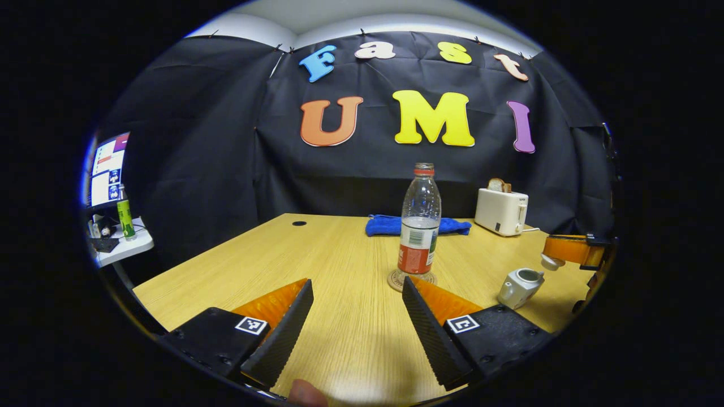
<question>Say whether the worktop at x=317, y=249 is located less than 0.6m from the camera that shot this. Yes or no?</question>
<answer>Yes</answer>
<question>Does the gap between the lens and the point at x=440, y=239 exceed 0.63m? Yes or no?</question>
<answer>No</answer>
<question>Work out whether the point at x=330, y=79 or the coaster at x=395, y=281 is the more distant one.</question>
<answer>The point at x=330, y=79</answer>
